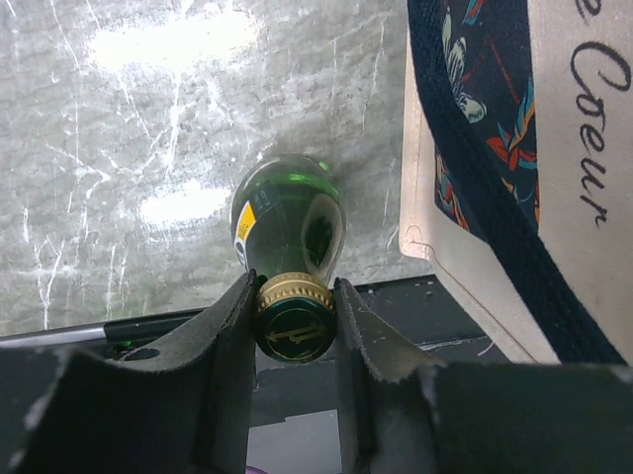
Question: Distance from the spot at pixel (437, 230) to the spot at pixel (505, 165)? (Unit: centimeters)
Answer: Approximately 11 cm

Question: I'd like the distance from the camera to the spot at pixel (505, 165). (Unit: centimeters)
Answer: Approximately 16 cm

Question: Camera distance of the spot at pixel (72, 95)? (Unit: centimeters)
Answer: Approximately 26 cm

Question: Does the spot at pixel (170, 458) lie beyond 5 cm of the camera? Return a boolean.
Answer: False

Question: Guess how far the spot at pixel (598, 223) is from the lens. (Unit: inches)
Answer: Approximately 5 in

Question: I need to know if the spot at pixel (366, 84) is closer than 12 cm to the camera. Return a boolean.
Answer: False

